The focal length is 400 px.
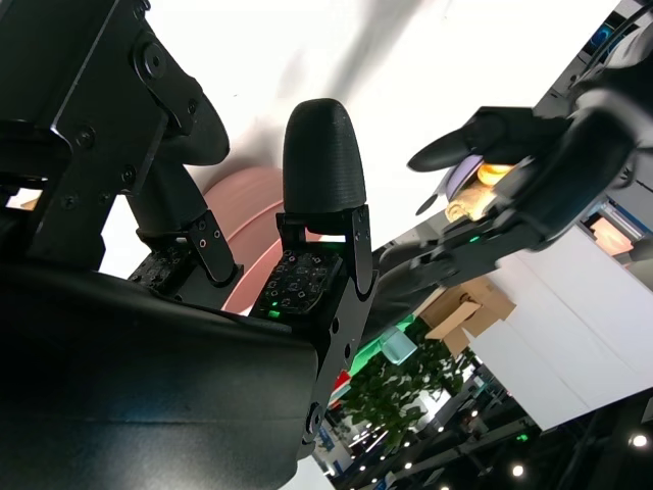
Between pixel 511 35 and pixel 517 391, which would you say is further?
pixel 517 391

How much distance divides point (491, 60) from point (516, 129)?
0.296 metres

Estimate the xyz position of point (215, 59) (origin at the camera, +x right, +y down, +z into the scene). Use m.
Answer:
(-0.065, -0.107, 0.228)

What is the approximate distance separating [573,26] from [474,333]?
6.483 ft

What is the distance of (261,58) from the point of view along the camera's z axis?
0.251 meters

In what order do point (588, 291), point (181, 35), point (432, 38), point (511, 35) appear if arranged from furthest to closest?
1. point (588, 291)
2. point (511, 35)
3. point (432, 38)
4. point (181, 35)

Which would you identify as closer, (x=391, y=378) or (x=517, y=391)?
(x=517, y=391)

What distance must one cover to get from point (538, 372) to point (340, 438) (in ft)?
8.120

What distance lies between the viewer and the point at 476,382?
3801 millimetres

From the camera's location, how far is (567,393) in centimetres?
218.5

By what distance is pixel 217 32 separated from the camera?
21.6 cm

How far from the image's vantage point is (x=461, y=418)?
154.63 inches

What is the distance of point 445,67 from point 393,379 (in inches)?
148.56

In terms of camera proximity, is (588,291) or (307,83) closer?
(307,83)

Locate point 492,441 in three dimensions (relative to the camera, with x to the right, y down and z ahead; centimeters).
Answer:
(155.7, 185.1, 380.9)

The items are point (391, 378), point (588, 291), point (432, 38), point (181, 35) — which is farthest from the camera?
point (391, 378)

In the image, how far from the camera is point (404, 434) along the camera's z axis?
13.058ft

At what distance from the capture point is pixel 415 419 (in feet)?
12.933

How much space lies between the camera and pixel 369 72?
346 mm

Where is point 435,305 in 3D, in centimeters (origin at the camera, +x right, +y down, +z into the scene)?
(60.5, 33.1, 230.1)

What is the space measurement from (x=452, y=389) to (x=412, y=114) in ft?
12.743

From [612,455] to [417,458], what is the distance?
1.766 meters

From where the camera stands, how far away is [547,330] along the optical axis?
6.893 feet
